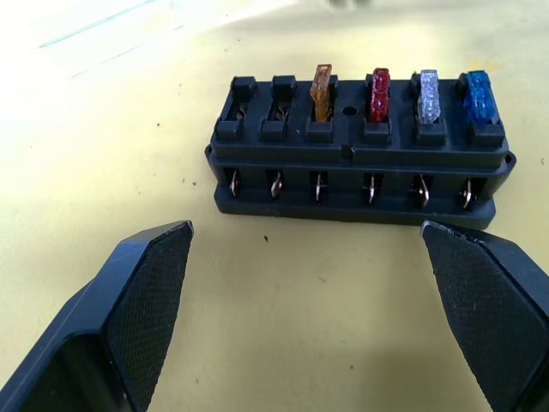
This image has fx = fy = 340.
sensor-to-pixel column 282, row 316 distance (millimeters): 106
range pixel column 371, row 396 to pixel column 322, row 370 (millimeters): 14
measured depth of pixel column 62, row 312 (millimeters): 61
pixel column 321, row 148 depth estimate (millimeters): 106
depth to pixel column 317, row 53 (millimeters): 181
